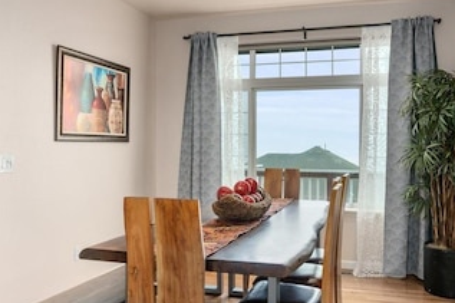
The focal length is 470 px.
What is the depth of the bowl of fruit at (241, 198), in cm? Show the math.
Edges: (212, 203), (271, 203)
Actual size ≈ 32.2 cm
Apparent size = 271 − 212 = 59 px
Distance = focal length × actual size ÷ apparent size = 470 × 32.2 ÷ 59 = 256.5 cm
